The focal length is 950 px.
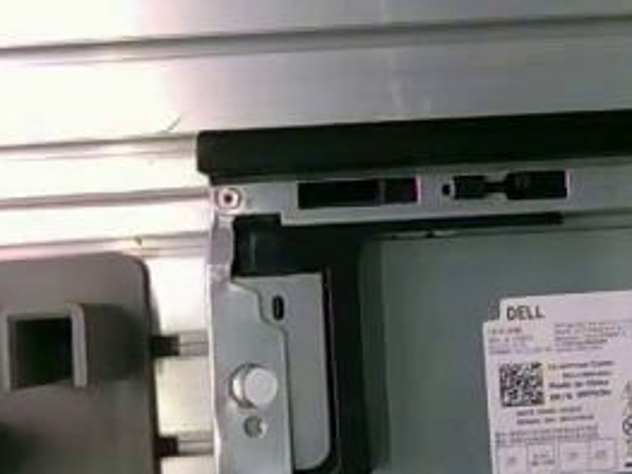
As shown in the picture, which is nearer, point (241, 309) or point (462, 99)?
point (241, 309)

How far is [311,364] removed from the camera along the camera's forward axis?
0.694 feet

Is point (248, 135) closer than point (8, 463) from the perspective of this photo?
Yes

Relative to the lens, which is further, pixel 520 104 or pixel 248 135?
pixel 520 104

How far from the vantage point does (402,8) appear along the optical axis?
1.280ft

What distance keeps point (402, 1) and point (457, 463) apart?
228mm

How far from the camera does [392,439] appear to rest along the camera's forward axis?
0.719 feet

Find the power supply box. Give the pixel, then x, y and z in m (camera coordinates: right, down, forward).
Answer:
(606, 400), at (0.068, 0.038, 0.215)

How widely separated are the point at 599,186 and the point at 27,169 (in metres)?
0.264

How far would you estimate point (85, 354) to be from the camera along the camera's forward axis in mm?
347

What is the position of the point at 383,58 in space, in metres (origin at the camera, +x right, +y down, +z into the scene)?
(0.028, -0.072, 0.389)

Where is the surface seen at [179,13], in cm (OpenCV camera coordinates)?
(-5.4, -9.0, 40.1)

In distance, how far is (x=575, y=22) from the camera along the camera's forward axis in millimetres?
381

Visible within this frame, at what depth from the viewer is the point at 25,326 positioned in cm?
35.7

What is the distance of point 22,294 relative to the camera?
1.293 feet

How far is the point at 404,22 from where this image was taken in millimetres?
390

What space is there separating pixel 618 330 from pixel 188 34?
0.244 m

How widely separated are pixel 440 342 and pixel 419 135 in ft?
0.158
